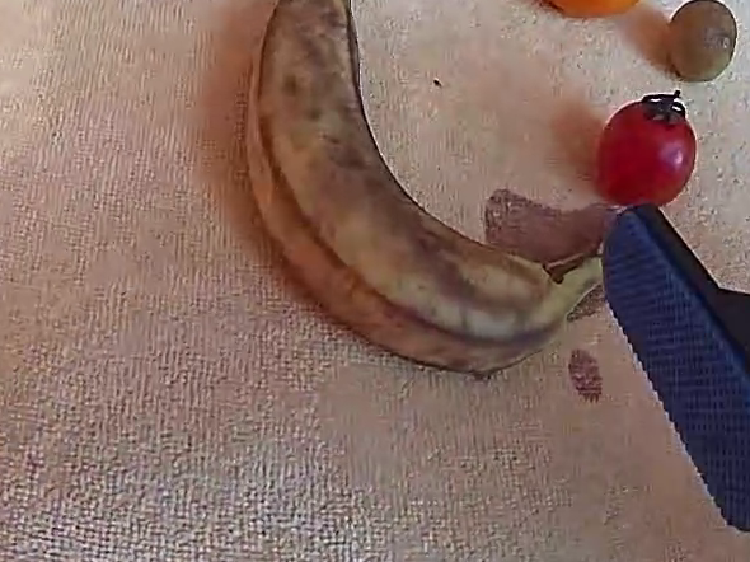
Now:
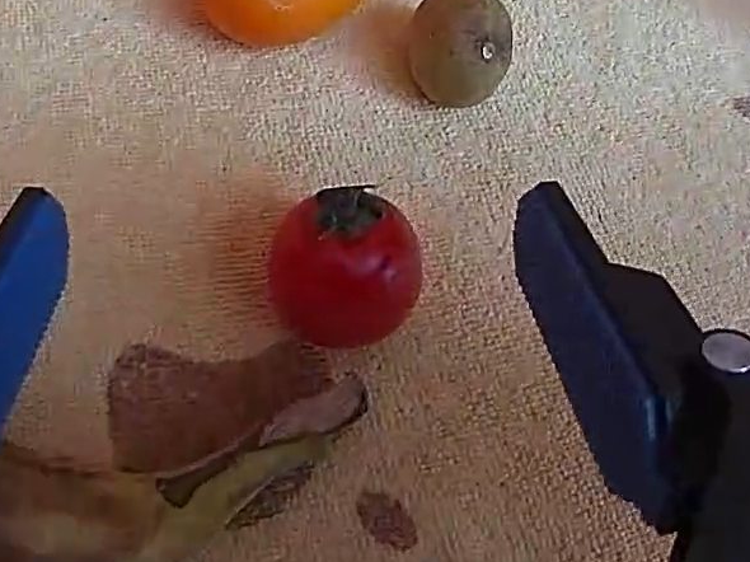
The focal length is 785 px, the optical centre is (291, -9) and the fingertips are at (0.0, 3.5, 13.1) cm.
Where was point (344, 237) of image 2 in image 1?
[665, 123]
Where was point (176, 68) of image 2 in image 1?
[516, 18]
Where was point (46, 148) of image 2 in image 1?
[430, 50]
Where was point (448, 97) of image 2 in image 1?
[691, 73]
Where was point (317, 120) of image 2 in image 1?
[609, 70]
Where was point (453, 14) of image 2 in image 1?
[702, 17]
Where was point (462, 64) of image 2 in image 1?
[708, 49]
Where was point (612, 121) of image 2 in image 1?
out of view
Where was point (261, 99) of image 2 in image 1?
[573, 50]
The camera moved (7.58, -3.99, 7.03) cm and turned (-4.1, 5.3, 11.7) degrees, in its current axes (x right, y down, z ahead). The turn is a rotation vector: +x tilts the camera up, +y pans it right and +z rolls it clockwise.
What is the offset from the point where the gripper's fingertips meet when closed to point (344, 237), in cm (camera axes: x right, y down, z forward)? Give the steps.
Same point in image 1: (665, 123)
Lens distortion: too large to triangulate
Depth by eye: about 13.0 cm
Right of the camera = (x - centre x) * depth / focal length = (344 - 291) * 13.0 / 785 = 0.9 cm
Down from the camera = (y - centre y) * depth / focal length = (237 - (-9)) * 13.0 / 785 = 4.1 cm
From the fingertips = (right, down, depth) - fingertips = (0.9, 4.1, 13.0) - (0.0, 3.5, 13.1) = (0.9, 0.6, -0.1) cm
Between the fingers? yes
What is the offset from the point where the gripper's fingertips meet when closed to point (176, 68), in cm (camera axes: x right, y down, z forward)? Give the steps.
Same point in image 1: (516, 18)
Lens distortion: small
With the camera's turn undone = (516, 18) rotated by (4.1, -5.3, -11.7) degrees = (435, -76)
Disparity in x = 435 - 176 = 259 px
Pixels from centre = 435 - 291 = 144 px
Depth = (focal length * move right - pixels from centre * move ahead) / disparity = (785 * 7.58 - 144 * 7.03) / 259 = (5950.3 - 1012.32) / 259 = 4937.98 / 259 = 19.1 cm
Right of the camera = (x - centre x) * depth / focal length = (176 - 291) * 19.1 / 785 = -2.8 cm
Down from the camera = (y - centre y) * depth / focal length = (68 - (-9)) * 19.1 / 785 = 1.9 cm
From the fingertips = (right, down, depth) - fingertips = (-2.8, 1.9, 19.1) - (0.0, 3.5, 13.1) = (-2.8, -1.6, 6.0) cm
Between the fingers? no
